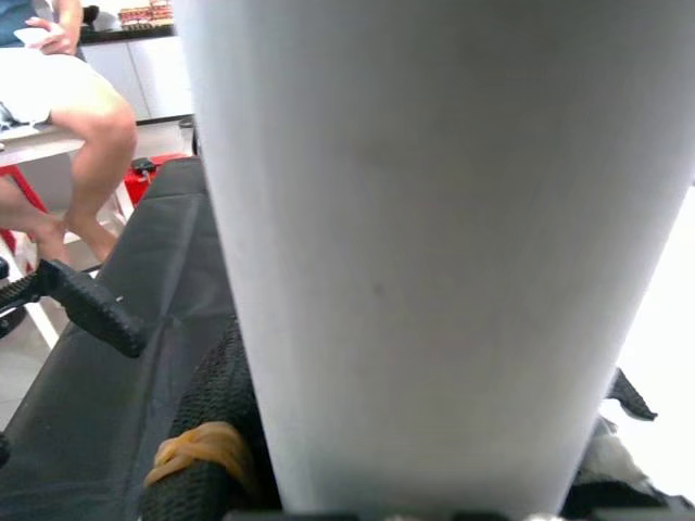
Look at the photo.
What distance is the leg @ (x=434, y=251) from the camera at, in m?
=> ~0.042 meters
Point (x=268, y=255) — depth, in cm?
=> ~4.9 centimeters
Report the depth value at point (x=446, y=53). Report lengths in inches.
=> ~1.4 inches
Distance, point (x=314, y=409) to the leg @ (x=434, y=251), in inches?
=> ~1.1 inches
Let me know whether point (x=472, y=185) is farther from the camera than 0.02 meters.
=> yes
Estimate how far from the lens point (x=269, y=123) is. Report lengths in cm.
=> ~4.2 centimeters
